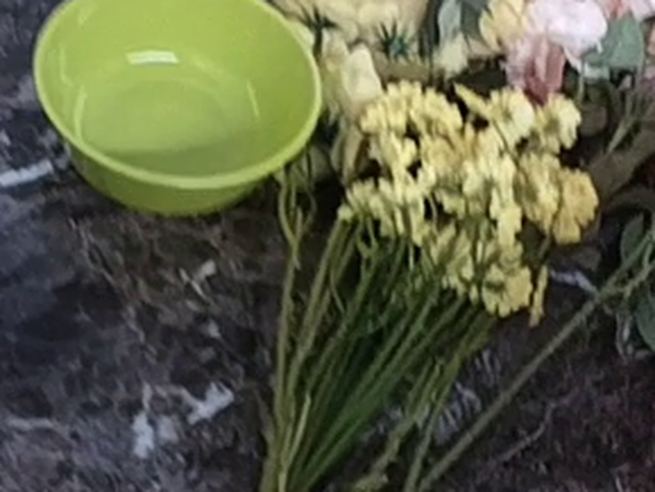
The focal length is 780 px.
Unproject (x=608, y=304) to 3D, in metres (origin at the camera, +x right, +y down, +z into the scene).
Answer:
(0.137, 0.027, 0.361)

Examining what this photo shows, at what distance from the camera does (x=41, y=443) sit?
0.843 ft

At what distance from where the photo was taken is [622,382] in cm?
34.9

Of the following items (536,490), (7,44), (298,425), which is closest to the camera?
(298,425)

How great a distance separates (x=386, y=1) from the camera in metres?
0.353

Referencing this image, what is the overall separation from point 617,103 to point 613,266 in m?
0.082

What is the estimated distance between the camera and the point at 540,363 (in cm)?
33.9

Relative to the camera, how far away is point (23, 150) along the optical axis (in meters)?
0.314

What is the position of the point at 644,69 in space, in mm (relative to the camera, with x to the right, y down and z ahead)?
(171, -95, 389)

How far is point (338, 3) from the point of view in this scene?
32.9 cm

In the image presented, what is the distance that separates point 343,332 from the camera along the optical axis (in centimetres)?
28.6

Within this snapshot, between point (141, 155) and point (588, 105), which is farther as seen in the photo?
point (588, 105)

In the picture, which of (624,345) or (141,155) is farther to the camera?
(624,345)

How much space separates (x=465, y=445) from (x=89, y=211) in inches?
7.11

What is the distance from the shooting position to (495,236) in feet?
0.960

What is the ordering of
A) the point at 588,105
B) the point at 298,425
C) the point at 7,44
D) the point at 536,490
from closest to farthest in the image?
the point at 298,425, the point at 536,490, the point at 7,44, the point at 588,105

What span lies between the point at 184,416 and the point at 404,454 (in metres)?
0.086

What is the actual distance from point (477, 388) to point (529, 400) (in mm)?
26

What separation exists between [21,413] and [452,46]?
10.09 inches

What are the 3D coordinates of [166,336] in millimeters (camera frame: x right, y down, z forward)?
(-62, 35, 292)

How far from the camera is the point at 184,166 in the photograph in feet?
1.035

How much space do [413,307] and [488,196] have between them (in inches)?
1.99
